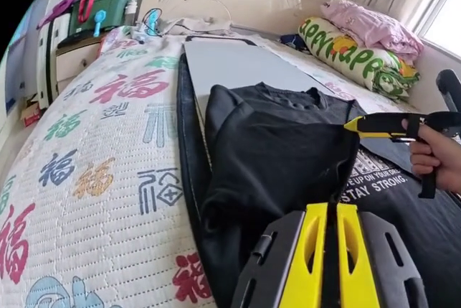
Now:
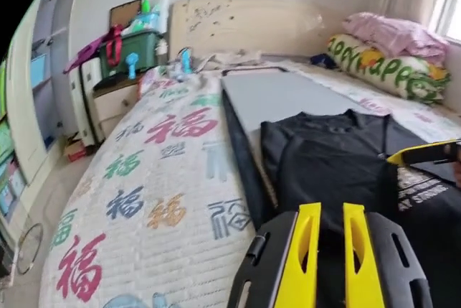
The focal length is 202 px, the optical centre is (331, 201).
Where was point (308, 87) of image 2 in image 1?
[273, 63]
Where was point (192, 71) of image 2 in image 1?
[156, 34]
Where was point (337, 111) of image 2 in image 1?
[300, 88]
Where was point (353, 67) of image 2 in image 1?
[323, 52]
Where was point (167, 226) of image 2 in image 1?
[91, 196]
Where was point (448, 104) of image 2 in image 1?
[412, 103]
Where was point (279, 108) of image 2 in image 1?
[238, 78]
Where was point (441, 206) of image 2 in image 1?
[400, 197]
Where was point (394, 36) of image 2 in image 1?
[371, 27]
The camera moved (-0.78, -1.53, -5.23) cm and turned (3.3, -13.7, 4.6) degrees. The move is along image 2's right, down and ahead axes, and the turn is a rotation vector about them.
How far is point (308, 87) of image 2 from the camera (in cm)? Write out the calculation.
In image 1: (273, 63)
Lens distortion: too large to triangulate
Estimated depth ≈ 111.1 cm
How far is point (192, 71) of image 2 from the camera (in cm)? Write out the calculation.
In image 1: (156, 34)
Lens distortion: too large to triangulate
Estimated depth ≈ 135.6 cm
